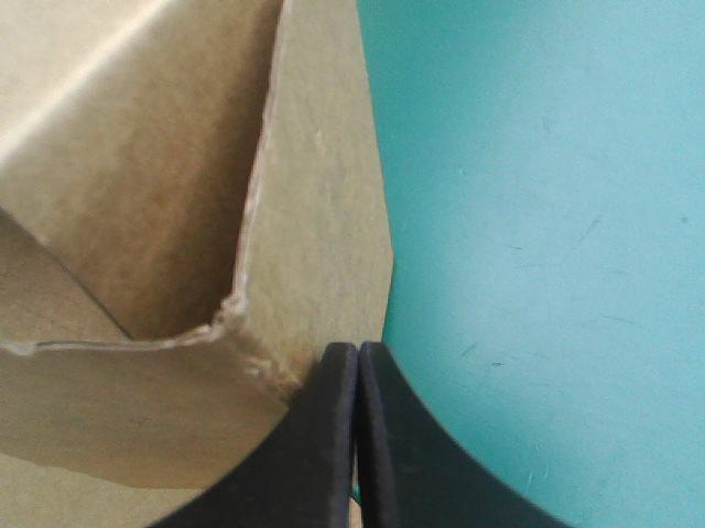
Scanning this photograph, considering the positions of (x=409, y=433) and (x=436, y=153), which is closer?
(x=409, y=433)

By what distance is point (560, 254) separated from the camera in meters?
0.26

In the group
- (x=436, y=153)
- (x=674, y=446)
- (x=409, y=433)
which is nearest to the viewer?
(x=409, y=433)

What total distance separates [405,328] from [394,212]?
6.0cm

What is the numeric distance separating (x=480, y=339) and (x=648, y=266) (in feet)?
0.27

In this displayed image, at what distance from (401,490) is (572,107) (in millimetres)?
254

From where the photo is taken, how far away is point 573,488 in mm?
229

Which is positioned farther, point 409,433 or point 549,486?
point 549,486

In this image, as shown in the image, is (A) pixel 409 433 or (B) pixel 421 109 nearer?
(A) pixel 409 433

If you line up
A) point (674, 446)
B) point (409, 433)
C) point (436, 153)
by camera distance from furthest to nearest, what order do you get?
1. point (436, 153)
2. point (674, 446)
3. point (409, 433)

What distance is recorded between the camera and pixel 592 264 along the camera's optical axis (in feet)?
0.83

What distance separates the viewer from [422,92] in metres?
0.30

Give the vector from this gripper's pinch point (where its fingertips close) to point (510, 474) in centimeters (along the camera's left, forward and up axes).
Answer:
(-6.7, 11.4, -7.0)

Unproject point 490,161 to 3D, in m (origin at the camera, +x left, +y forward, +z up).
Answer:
(-0.071, 0.278, 0.040)

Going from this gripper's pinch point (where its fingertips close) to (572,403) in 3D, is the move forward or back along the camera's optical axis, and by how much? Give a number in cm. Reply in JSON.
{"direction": "forward", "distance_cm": 11.7}

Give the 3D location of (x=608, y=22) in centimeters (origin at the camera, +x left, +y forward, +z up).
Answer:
(-13.3, 28.5, 11.2)

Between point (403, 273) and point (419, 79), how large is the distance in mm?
109

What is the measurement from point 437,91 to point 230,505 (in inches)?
10.41

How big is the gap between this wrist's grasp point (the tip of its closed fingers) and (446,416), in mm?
141

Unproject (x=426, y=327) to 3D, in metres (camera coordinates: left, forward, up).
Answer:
(-0.036, 0.261, -0.043)

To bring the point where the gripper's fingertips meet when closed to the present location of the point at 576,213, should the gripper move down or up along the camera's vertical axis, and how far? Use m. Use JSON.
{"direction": "up", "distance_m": 0.044}

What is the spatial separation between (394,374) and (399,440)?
2.2cm

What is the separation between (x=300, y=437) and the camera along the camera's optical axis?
8.1 centimetres

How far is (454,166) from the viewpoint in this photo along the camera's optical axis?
0.923ft

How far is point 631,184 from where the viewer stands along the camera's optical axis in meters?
0.26

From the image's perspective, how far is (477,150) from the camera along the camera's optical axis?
0.923ft

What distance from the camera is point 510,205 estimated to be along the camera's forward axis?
0.27m
